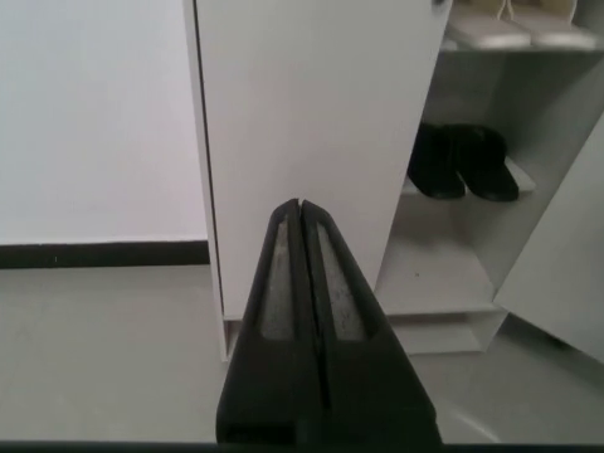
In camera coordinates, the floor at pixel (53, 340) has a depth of 76.1 centimetres.
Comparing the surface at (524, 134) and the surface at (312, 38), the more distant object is the surface at (524, 134).
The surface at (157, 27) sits 62.1 centimetres from the camera.
